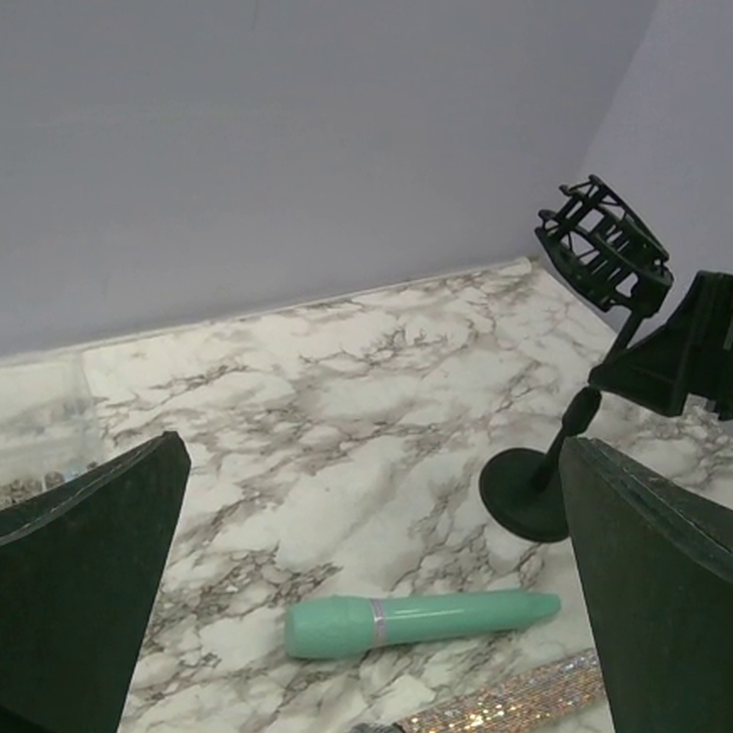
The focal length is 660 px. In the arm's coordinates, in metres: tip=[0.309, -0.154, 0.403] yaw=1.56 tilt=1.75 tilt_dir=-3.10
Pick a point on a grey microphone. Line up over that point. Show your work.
Grey microphone: at (492, 717)
Going straight down, the gripper lands: below the image
Gap right in the image ≈ 0.159 m
Gap up in the image ≈ 0.099 m
Image right, in the arm's axes = (cos(yaw), sin(yaw)) = (cos(1.56), sin(1.56)) = (0.011, 1.000)
Image up, in the arm's axes = (-sin(yaw), cos(yaw)) = (-1.000, 0.011)
Move = gap right × image right + gap up × image up = 0.159 × (0.011, 1.000) + 0.099 × (-1.000, 0.011) = (-0.097, 0.160) m
New position = tip + move = (0.309, -0.154) + (-0.097, 0.160) = (0.212, 0.006) m
Length of the move = √((-0.097)² + 0.160²) = 0.187 m
Already lined up (within 0.02 m)? 0.187 ≥ 0.02, so no
